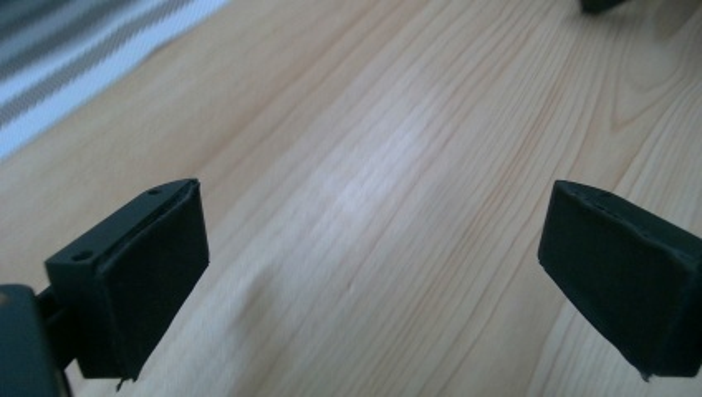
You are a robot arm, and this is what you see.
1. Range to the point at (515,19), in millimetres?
194
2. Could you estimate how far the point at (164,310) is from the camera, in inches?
3.0
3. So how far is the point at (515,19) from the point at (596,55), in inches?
1.8
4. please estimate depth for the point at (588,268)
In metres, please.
0.079
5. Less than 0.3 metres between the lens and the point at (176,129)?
Yep
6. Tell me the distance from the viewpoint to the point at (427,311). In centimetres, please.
12.9
